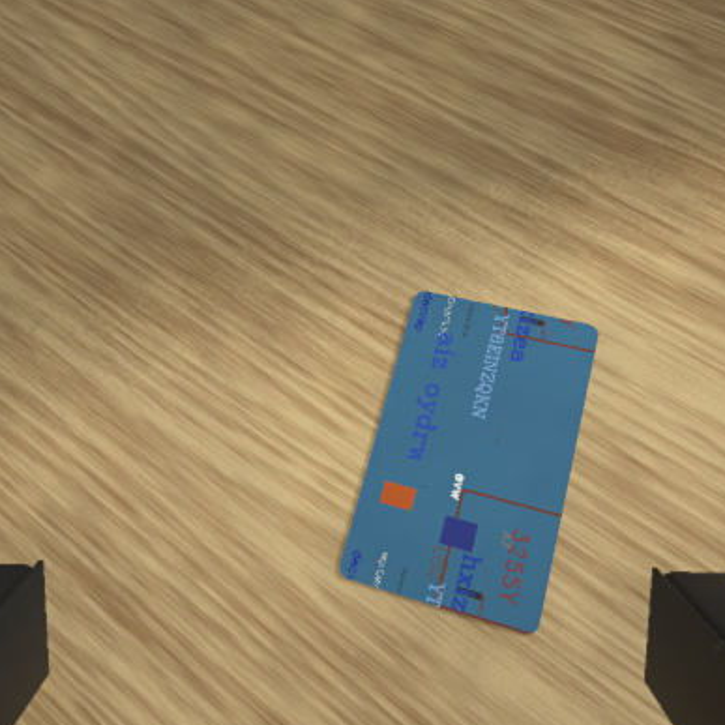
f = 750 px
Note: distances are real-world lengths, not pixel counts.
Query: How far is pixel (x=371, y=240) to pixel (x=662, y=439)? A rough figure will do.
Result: about 102 millimetres
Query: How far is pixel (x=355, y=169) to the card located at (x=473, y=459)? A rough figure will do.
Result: about 102 millimetres
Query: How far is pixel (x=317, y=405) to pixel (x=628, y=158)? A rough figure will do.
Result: about 121 millimetres
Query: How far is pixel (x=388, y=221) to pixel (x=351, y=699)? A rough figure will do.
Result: about 138 millimetres
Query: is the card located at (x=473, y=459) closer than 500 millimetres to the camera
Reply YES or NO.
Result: YES
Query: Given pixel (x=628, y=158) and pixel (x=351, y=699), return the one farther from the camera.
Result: pixel (x=628, y=158)
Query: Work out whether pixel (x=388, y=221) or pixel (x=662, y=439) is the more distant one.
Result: pixel (x=388, y=221)
